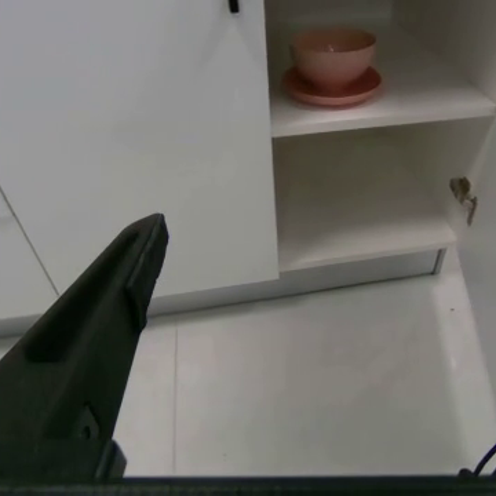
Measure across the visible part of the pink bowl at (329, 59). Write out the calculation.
Actual size ≈ 12.2 cm
Edges: (294, 59), (372, 59)
Apparent size = 372 − 294 = 78 px
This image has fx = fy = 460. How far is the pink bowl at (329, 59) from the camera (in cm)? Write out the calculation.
Distance from the camera = focal length × actual size / apparent size = 460 × 12.2 / 78 = 71.9 cm
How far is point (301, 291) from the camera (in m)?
0.928
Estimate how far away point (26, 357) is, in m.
0.079
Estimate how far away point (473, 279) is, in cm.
87.3
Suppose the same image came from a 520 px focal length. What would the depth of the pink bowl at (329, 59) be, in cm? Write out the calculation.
Distance from the camera = focal length × actual size / apparent size = 520 × 12.2 / 78 = 81.3 cm
